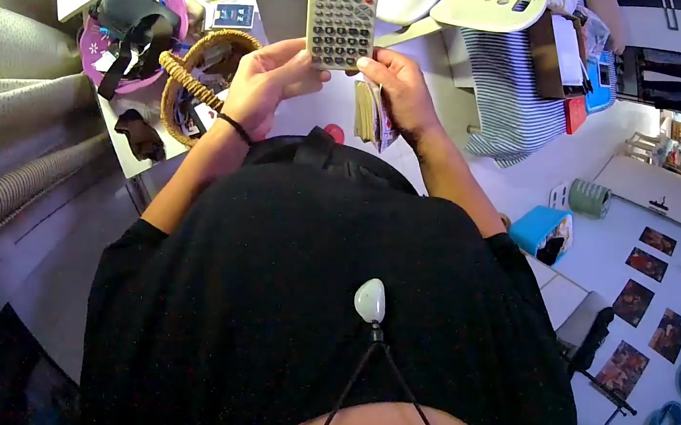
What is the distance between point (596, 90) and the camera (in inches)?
47.80

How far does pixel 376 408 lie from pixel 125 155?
0.718m

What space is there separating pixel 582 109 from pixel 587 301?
1.086 m

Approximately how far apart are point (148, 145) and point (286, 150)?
488 millimetres

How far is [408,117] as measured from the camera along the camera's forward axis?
28.1 centimetres

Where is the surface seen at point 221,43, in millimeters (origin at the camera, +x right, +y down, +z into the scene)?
(-251, -350, 508)

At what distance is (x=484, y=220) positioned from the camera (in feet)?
1.039

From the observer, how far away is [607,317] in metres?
1.055

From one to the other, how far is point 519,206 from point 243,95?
225.2 centimetres

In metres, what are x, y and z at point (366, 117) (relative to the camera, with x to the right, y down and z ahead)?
(0.025, -0.091, 0.273)

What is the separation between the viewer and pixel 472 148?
4.560 ft

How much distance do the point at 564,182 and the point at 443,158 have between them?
8.159 ft

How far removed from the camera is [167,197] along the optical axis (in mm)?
273

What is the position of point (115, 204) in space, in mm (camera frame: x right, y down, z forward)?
(-885, -21, 921)

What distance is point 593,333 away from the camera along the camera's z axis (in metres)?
1.023

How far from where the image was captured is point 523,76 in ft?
3.410

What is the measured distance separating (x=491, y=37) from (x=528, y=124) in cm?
44.1

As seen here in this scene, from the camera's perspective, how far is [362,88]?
0.882 feet
